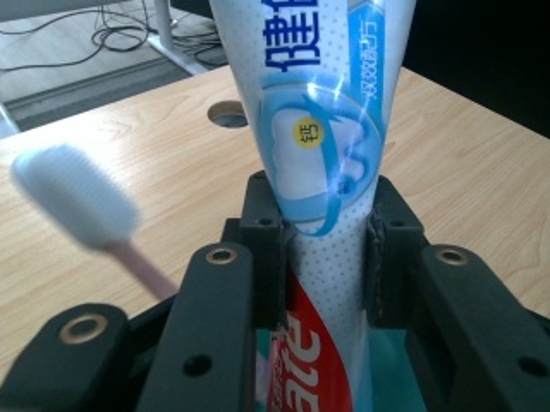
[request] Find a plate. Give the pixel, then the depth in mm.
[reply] no plate in view
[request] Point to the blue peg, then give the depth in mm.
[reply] blue peg not found
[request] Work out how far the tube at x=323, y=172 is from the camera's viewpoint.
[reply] 79 mm
